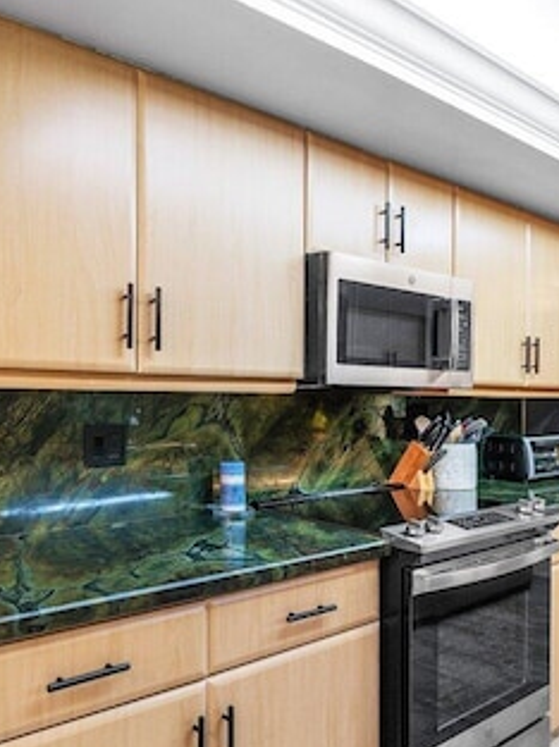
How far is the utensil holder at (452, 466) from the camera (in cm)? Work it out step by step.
Endpoints: (454, 443), (454, 490)
Actual size ≈ 19.1 cm
Apparent size = 490 - 443 = 47 px
Focal length ≈ 710 px
Depth = focal length * actual size / apparent size = 710 * 19.1 / 47 = 288.5 cm
